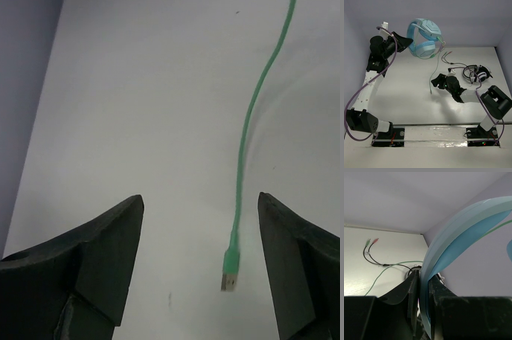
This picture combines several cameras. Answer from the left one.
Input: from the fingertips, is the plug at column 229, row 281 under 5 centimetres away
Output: No
